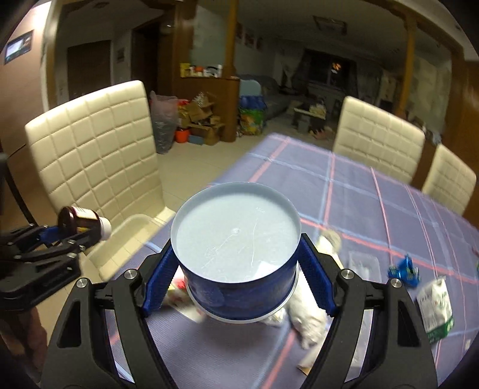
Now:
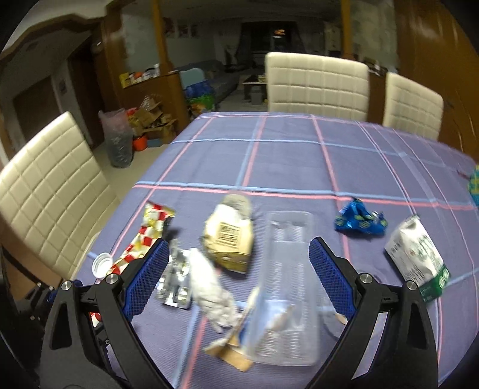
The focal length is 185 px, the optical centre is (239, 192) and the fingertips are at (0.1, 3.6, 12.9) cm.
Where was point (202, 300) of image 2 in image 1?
[311, 319]
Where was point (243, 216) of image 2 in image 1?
[335, 250]
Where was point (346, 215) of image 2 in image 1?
[400, 266]
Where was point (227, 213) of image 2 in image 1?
[328, 245]
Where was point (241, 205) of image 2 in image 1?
[334, 241]
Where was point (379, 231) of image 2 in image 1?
[415, 284]
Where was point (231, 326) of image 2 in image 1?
[316, 343]
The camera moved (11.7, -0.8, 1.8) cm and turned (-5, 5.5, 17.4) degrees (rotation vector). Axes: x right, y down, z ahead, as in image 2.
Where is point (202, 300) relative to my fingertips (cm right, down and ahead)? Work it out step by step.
Match in image 1: (311, 319)
Lens distortion: too large to triangulate
Depth by eye ≈ 13.6 cm
Right of the camera ≈ -3.2 cm
Down from the camera ≈ 9.3 cm
From the fingertips = (right, down, depth) - fingertips = (-3.2, 9.3, 13.6) - (0.1, 3.6, 12.9) = (-3.3, 5.7, 0.7) cm
If I closed now, would that point be between the fingertips? no
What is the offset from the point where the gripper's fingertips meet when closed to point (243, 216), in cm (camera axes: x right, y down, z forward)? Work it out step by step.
Match in image 1: (335, 250)
Lens distortion: too large to triangulate
Depth by eye ≈ 21.4 cm
Right of the camera = (x - centre x) · depth / focal length = (243 - 239) · 21.4 / 185 = 0.5 cm
Down from the camera = (y - centre y) · depth / focal length = (216 - 192) · 21.4 / 185 = 2.8 cm
From the fingertips = (right, down, depth) - fingertips = (0.5, 2.8, 21.4) - (0.1, 3.6, 12.9) = (0.4, -0.8, 8.5) cm
If I closed now, would that point be between the fingertips? no
